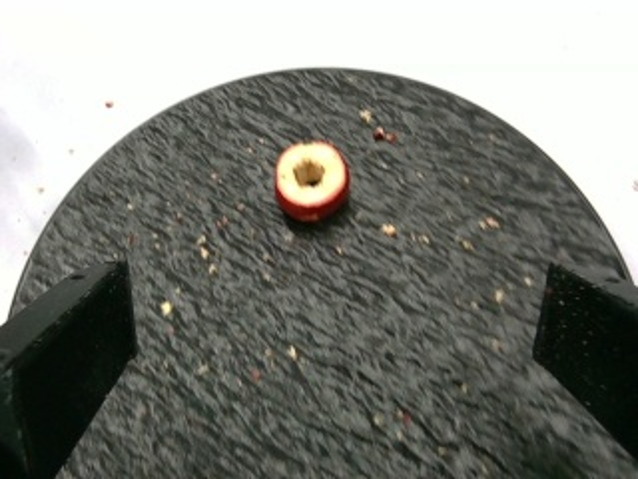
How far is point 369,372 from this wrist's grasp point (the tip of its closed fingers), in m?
0.053

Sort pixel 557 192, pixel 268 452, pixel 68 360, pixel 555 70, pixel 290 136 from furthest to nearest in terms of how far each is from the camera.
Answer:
pixel 555 70 → pixel 290 136 → pixel 557 192 → pixel 268 452 → pixel 68 360

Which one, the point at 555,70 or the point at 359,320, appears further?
the point at 555,70

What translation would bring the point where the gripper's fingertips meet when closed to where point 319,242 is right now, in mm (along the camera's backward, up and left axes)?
(-55, 5, 2)

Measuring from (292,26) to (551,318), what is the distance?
0.668 ft

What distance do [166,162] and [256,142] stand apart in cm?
3.9

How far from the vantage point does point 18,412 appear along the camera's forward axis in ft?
0.178

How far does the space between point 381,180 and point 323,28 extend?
107mm

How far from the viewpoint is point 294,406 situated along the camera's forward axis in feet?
0.471

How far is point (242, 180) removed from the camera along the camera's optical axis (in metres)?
0.179

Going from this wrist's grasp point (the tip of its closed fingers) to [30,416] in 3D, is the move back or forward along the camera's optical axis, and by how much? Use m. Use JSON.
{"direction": "back", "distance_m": 0.057}

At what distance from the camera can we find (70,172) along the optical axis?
0.659 feet

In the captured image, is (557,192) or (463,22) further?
(463,22)

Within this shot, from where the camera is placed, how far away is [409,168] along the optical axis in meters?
0.174

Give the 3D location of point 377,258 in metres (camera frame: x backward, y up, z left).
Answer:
(-0.163, -0.007, -0.022)

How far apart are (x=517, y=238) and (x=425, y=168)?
0.043 metres

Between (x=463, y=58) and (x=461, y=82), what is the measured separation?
1.6 centimetres

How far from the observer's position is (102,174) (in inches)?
6.78

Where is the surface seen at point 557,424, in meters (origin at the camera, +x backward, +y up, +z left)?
(-0.131, -0.054, -0.070)

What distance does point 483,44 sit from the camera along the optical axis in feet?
0.715

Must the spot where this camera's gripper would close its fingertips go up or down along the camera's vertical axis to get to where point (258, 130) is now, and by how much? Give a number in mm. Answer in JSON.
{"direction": "up", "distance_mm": 53}

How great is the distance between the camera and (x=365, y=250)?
0.165 m

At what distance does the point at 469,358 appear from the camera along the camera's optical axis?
5.70 inches

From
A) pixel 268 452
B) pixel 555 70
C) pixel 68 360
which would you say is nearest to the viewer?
pixel 68 360

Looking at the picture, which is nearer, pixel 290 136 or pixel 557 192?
pixel 557 192

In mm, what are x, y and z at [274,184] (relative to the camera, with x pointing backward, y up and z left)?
(-178, 23, 19)

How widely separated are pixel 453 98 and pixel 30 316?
0.538 ft
